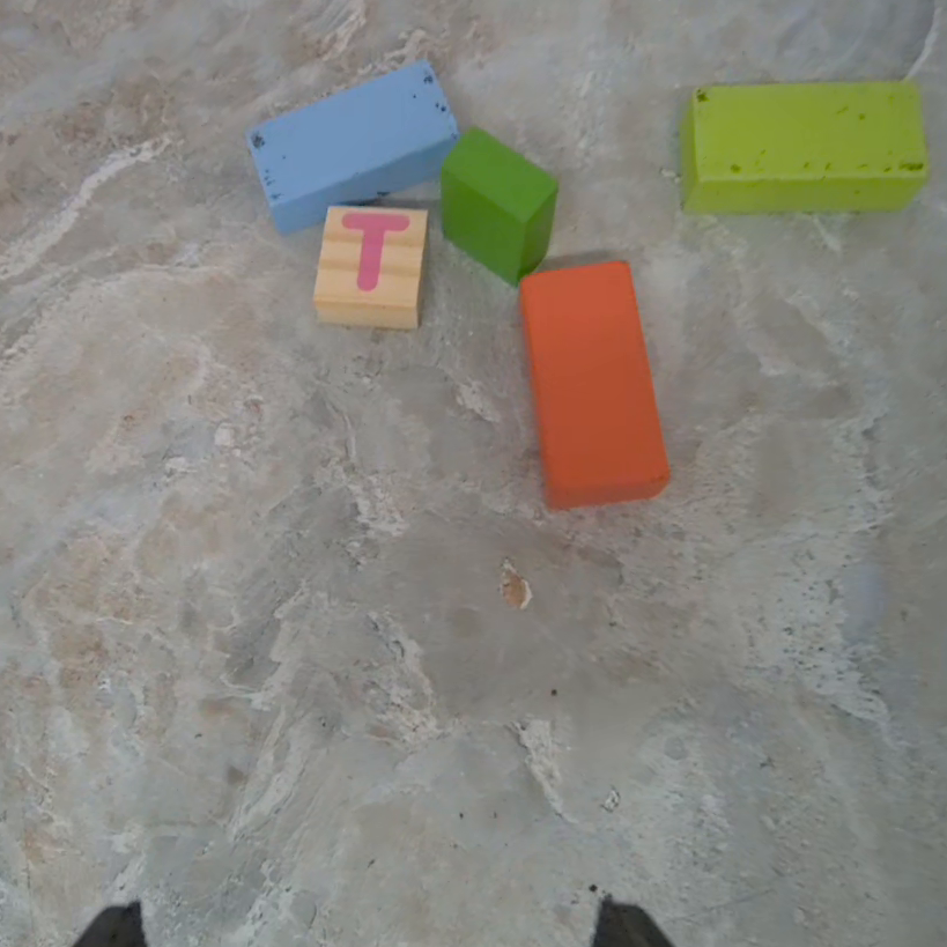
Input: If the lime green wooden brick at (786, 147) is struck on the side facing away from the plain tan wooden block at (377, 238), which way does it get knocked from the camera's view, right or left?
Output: left
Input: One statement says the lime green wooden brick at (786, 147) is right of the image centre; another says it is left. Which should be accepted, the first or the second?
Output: the first
